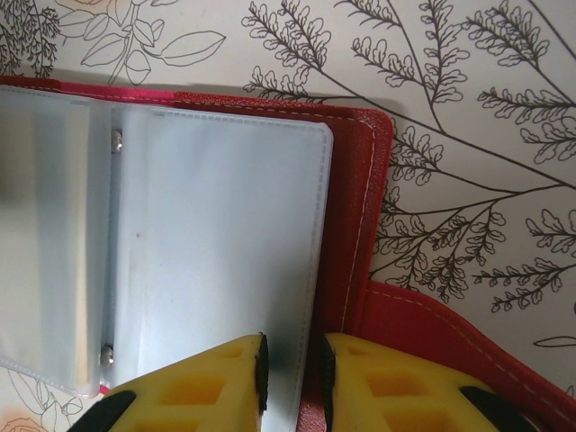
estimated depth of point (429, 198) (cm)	8.3
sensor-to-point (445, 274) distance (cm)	8.4
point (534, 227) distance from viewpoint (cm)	7.7
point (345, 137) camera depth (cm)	8.3
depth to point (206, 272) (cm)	9.4
